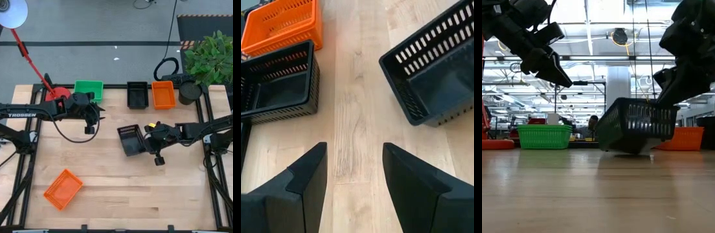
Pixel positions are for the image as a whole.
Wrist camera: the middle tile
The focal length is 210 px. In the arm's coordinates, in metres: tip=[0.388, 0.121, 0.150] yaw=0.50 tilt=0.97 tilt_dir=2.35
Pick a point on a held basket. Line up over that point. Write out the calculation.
Held basket: at (463, 65)
Spot straight below the gripper: (398, 205)
Offset right in the image ≈ 0.112 m
Offset up in the image ≈ 0.164 m
Image right, in the arm's axes = (cos(yaw), sin(yaw)) = (cos(0.50), sin(0.50)) = (0.878, 0.479)
Image up, in the arm's axes = (-sin(yaw), cos(yaw)) = (-0.479, 0.878)
Move = offset right × image right + offset up × image up = 0.112 × (0.878, 0.479) + 0.164 × (-0.479, 0.878) = (0.020, 0.198) m
New position = tip + move = (0.388, 0.121) + (0.020, 0.198) = (0.408, 0.319) m
Length of the move = √(0.020² + 0.198²) = 0.199 m
Lined up already (within 0.02 m)? 0.199 ≥ 0.02, so no
